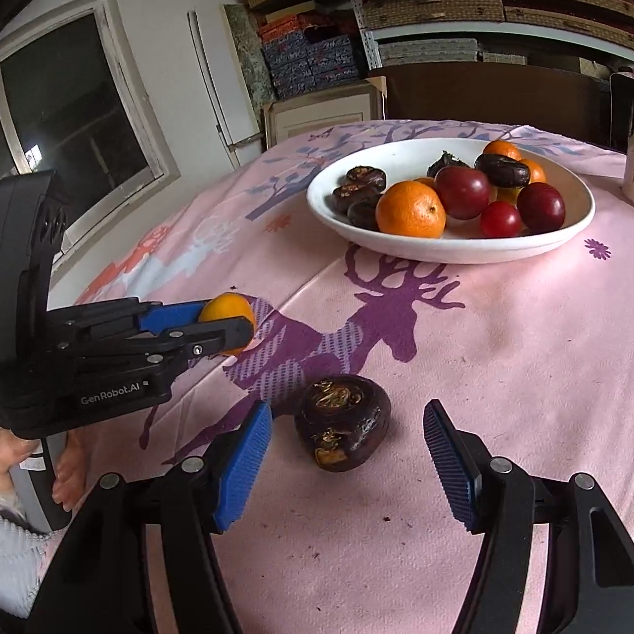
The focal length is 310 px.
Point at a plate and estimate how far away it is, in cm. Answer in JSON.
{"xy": [402, 159], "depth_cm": 31.7}
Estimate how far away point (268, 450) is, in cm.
13.8
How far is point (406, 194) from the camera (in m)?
0.172
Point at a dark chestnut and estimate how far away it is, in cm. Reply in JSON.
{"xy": [342, 420], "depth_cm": 12.0}
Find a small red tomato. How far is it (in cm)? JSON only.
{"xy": [499, 222], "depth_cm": 17.9}
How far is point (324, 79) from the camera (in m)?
1.079
